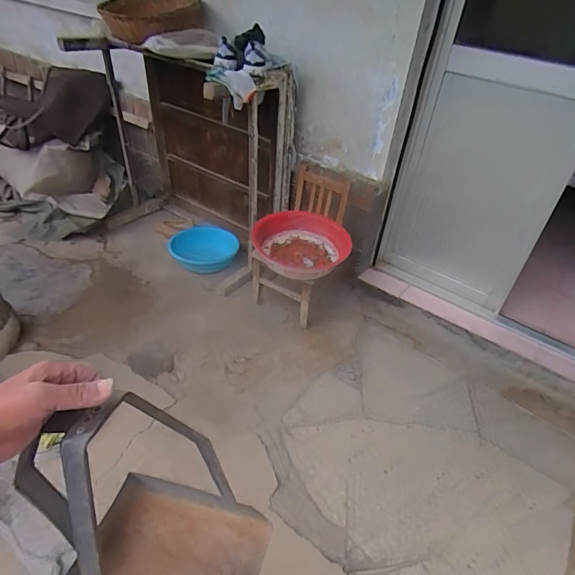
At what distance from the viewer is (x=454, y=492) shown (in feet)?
4.00

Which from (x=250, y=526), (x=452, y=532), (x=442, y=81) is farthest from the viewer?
(x=442, y=81)

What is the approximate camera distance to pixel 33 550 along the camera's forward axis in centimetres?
103.9

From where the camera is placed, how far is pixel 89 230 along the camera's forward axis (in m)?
2.00

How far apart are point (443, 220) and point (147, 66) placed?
4.462 ft

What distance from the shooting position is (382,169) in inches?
64.18

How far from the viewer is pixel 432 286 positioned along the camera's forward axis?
1.80 m

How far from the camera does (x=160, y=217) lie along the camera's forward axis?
224.1 cm

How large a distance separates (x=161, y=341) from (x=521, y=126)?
1.60 meters

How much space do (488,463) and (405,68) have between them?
1.40 m

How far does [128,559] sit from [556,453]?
133.1 centimetres

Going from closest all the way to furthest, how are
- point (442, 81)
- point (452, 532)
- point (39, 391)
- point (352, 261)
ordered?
point (39, 391) → point (452, 532) → point (442, 81) → point (352, 261)

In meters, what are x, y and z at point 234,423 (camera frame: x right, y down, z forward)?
(-0.173, 0.451, 1.354)

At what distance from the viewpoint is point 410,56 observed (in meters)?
1.44

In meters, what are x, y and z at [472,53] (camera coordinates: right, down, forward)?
(0.651, -0.825, 1.390)

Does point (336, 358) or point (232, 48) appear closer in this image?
point (232, 48)

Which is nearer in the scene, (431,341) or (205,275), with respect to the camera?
(431,341)

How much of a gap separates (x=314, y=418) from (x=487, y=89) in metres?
1.33

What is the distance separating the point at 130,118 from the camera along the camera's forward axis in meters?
2.06

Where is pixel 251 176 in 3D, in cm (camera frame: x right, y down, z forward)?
(-14.7, -45.7, 167.3)

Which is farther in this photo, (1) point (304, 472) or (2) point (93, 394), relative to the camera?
(1) point (304, 472)

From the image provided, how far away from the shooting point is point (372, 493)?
1.20 metres

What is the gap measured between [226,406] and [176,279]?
721 mm
